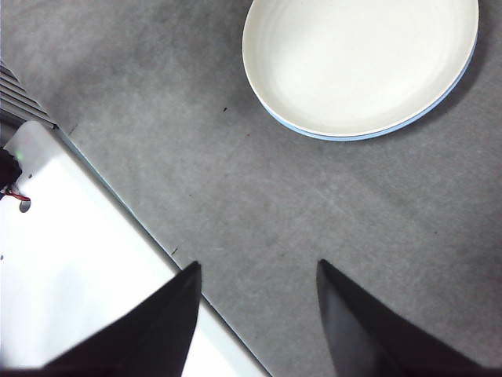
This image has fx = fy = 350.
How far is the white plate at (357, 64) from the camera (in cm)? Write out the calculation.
Actual size ≈ 18.8 cm
Opposite edges: (245, 70), (465, 70)
Size in the image = 465 − 245 = 220 px
Distance from the camera = focal length × actual size / size in the image = 350 × 18.8 / 220 = 29.9 cm
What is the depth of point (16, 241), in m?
0.43
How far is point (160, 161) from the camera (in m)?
0.39
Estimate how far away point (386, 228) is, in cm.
29.5
